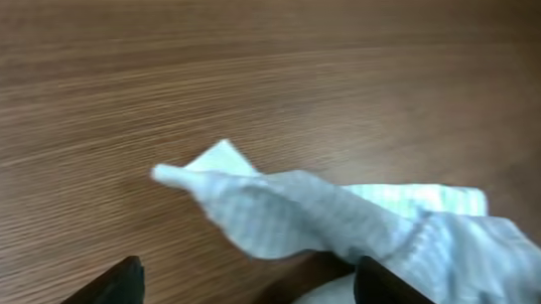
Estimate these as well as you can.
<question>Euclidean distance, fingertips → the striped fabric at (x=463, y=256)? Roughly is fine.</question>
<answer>20cm.</answer>
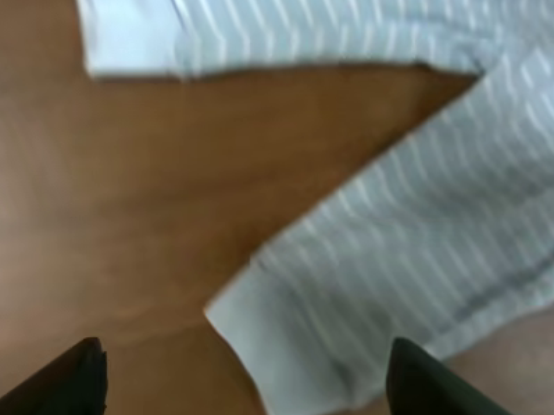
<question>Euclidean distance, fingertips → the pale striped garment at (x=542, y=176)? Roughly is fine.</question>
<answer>19cm.</answer>
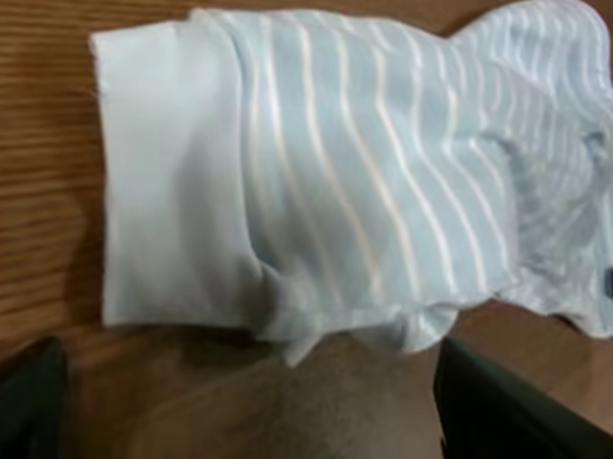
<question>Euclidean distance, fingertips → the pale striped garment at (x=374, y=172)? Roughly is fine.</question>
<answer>5cm.</answer>
